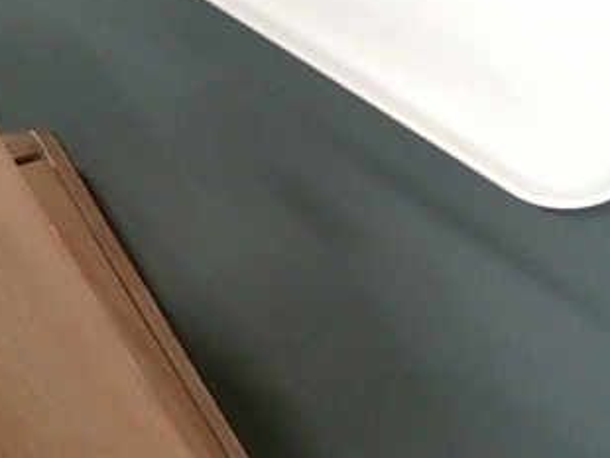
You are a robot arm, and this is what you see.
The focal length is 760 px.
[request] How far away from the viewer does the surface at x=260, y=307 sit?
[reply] 38.8 centimeters
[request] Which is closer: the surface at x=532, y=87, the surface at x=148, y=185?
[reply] the surface at x=532, y=87
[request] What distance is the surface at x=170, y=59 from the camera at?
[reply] 36.9 centimeters
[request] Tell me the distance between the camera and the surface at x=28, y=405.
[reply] 15.3 centimeters
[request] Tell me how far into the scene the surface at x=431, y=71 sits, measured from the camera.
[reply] 32.2 centimeters
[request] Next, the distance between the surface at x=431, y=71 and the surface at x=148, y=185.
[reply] 15.7 centimeters
